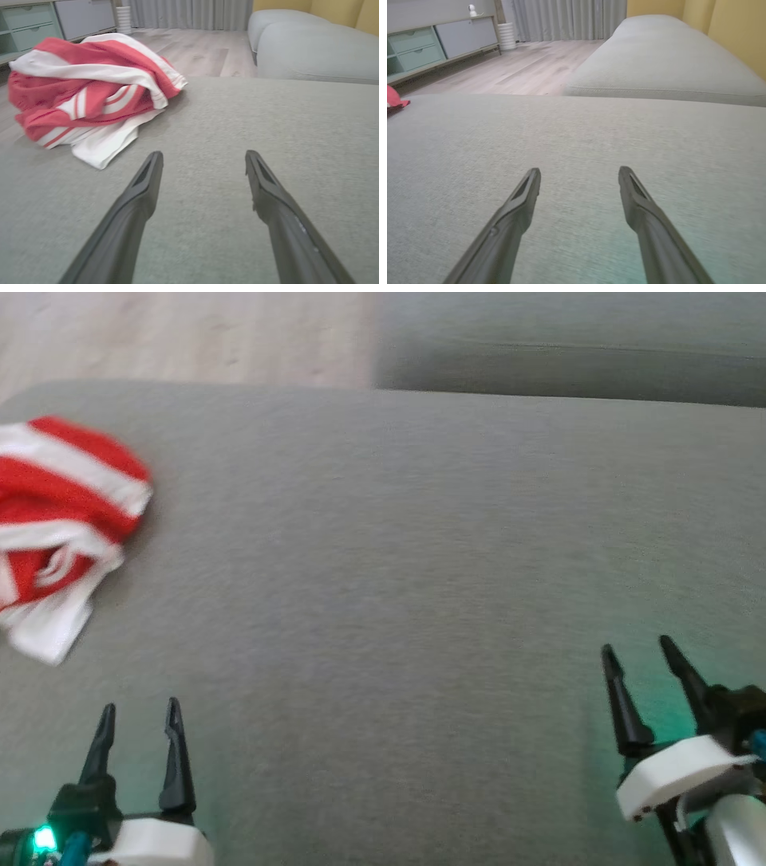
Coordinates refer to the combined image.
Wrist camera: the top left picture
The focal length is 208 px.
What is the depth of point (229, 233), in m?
0.15
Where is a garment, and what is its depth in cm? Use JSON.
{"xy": [89, 89], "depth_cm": 23.6}
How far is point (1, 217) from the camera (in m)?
0.17
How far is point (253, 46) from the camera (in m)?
1.71
